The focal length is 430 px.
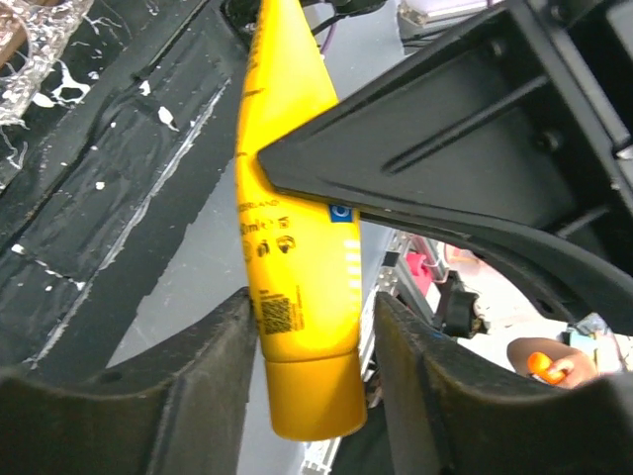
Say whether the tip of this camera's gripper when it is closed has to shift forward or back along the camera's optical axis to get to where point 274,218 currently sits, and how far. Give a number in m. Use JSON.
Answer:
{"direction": "back", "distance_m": 0.026}

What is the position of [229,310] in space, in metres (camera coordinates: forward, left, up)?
(0.112, 0.023, -0.019)

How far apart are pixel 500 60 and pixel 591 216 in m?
0.050

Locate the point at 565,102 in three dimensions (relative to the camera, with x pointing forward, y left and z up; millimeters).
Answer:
(108, -63, 34)

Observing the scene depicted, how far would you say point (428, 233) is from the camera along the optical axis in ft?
0.479

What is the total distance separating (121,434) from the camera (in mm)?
49

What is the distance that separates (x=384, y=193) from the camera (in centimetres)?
12.2

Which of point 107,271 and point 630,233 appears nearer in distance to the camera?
point 630,233

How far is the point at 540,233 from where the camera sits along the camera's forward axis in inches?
4.46

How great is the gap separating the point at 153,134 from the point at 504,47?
1.124 ft

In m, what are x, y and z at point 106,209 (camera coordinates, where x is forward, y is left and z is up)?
(0.361, 0.177, 0.024)

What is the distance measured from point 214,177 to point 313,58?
13.20 inches

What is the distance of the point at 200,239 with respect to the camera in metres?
0.442

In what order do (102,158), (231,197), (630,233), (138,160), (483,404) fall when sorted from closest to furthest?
(483,404), (630,233), (102,158), (138,160), (231,197)

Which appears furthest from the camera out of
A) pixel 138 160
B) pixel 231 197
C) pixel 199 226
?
pixel 231 197

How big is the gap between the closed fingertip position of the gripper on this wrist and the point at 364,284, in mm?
599

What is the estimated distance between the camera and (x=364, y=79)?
0.672m

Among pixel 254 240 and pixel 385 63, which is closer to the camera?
pixel 254 240

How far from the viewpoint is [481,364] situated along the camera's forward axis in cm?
8.0

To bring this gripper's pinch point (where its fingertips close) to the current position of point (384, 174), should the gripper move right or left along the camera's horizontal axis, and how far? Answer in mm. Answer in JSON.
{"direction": "right", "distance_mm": 20}

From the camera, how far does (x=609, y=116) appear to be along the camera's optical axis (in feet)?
0.352

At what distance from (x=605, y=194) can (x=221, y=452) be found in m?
0.113

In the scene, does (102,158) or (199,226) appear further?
(199,226)

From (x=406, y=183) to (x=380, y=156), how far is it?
1.1 cm

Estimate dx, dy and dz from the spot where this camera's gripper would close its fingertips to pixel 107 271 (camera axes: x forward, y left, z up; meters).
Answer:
(0.215, 0.178, -0.010)

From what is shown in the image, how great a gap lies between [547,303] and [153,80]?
0.368 metres

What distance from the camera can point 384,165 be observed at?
122 mm
